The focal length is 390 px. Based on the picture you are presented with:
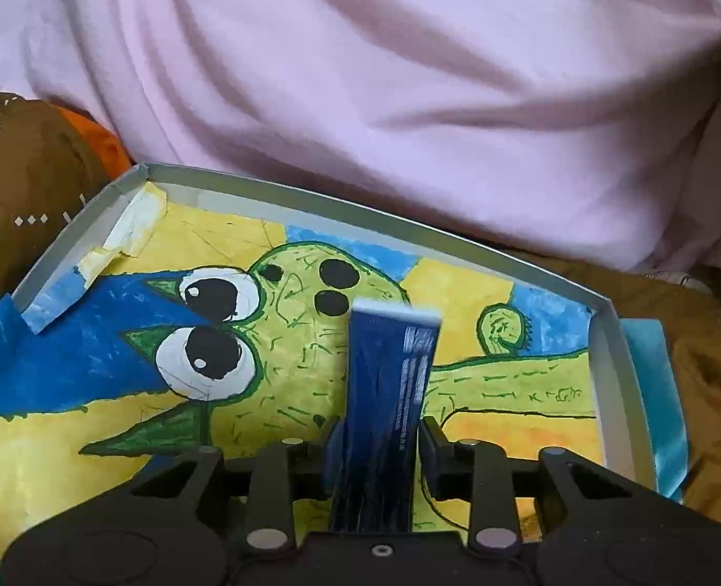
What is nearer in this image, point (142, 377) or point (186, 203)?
point (142, 377)

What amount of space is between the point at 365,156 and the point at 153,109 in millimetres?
165

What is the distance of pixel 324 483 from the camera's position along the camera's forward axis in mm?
93

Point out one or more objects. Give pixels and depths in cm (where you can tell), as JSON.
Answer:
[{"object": "pink cloth", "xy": [378, 102], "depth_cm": 25.5}, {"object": "shallow white tray", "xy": [613, 369], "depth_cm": 21.3}, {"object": "dark blue snack packet", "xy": [388, 406], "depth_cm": 13.5}, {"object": "brown printed bag", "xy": [6, 191]}]

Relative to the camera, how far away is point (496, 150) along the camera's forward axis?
0.914ft

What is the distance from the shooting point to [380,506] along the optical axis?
12.7 cm

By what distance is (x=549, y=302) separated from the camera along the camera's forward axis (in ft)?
0.82

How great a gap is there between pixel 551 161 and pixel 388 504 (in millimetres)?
287

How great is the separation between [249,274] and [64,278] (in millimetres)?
117

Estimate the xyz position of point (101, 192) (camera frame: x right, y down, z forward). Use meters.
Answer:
(-0.168, -0.069, 0.208)

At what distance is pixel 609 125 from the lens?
0.927 feet

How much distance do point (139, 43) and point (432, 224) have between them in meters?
0.27

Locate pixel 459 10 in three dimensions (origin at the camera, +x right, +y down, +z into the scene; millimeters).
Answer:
(68, -213, 228)

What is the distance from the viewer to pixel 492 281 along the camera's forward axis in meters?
0.25

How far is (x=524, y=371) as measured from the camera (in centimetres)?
22.1

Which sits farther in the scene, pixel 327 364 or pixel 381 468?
pixel 327 364

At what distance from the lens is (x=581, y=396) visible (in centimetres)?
21.6
